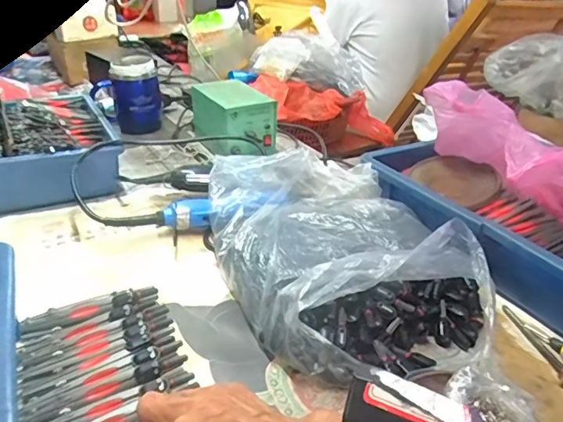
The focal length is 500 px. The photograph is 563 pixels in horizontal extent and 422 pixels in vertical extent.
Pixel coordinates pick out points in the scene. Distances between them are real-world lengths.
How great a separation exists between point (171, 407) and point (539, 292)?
0.38 meters

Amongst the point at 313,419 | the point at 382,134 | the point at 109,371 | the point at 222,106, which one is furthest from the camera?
the point at 382,134

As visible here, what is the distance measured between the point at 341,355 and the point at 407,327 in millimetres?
88

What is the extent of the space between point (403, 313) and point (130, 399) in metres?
0.25

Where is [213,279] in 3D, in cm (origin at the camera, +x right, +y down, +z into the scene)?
(-7.5, 7.6, 54.9)

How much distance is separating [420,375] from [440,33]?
1.34 meters

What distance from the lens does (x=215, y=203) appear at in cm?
61.6

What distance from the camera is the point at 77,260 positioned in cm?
57.2

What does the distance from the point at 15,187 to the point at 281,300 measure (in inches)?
16.35

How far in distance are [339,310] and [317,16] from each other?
85.1 centimetres

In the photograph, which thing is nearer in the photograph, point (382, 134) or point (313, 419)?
point (313, 419)

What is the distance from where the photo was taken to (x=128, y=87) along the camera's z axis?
0.90 metres

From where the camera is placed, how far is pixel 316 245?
507 mm

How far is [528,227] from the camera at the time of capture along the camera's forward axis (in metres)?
0.57

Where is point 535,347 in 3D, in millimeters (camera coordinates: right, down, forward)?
(239, 128, 467)

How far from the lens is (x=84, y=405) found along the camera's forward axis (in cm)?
37.8

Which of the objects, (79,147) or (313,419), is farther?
(79,147)

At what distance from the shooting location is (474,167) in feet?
2.14

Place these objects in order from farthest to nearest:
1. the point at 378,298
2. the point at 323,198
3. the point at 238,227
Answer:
1. the point at 323,198
2. the point at 238,227
3. the point at 378,298

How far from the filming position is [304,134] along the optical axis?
0.90 m

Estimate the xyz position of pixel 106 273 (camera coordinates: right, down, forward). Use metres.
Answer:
(-0.195, 0.069, 0.555)

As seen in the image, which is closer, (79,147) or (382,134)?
(79,147)

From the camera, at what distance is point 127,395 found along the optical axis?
0.38 m
